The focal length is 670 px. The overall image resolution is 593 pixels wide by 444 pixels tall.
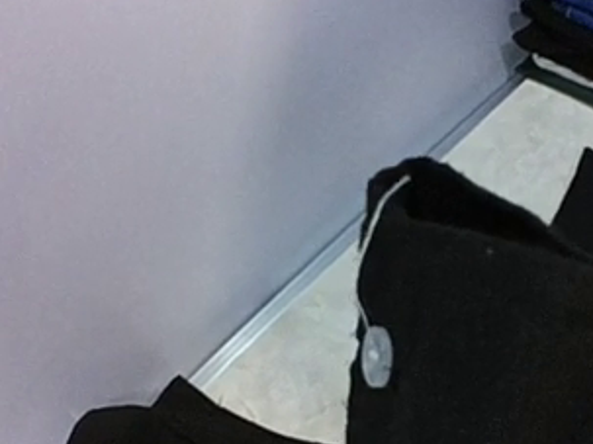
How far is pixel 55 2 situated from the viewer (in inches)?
13.18

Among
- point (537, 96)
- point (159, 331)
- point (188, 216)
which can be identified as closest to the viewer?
point (188, 216)

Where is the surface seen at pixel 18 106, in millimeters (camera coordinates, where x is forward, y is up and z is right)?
(349, 65, -156)

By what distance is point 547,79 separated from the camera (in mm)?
592

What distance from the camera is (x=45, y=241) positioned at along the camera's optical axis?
0.398 m

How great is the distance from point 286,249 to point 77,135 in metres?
0.215

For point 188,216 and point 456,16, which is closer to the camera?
point 188,216

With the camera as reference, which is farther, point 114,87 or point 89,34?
point 114,87

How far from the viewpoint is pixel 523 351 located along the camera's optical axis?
0.072 m

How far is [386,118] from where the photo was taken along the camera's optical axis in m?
0.544

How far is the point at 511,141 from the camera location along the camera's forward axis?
56.0 cm

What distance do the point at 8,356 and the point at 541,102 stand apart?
0.490 m

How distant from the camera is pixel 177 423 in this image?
37.8 centimetres

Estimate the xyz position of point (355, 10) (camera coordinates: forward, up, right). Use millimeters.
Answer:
(468, 154, 40)

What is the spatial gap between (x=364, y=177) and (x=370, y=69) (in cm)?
9.8

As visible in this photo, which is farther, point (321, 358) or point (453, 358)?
point (321, 358)

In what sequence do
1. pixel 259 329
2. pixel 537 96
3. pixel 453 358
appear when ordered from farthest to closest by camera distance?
pixel 537 96 > pixel 259 329 > pixel 453 358

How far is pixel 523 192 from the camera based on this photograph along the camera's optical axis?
0.521 metres

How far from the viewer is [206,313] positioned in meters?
0.517

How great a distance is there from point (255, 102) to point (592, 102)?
31.1 centimetres

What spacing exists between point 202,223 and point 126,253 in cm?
6.1

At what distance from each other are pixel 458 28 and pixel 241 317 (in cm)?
30.5

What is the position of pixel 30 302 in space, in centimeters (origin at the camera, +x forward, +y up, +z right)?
(41.0, -4.9, -17.4)
